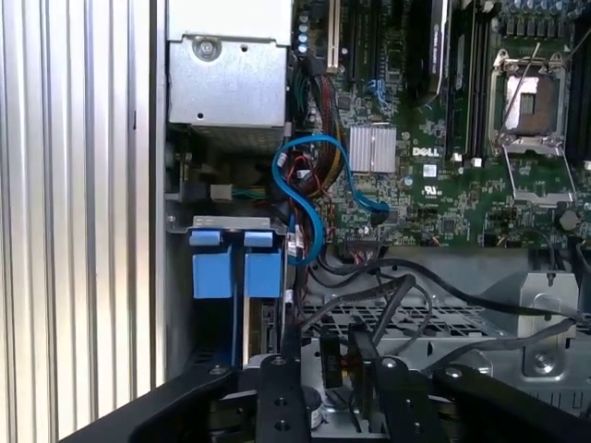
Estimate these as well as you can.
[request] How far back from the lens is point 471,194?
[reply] 362 millimeters
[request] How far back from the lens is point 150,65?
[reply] 189 millimeters
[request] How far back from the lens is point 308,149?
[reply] 317 millimeters
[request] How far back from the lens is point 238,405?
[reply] 107 millimeters
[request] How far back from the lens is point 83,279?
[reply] 357 millimeters
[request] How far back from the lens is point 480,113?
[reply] 342 millimeters
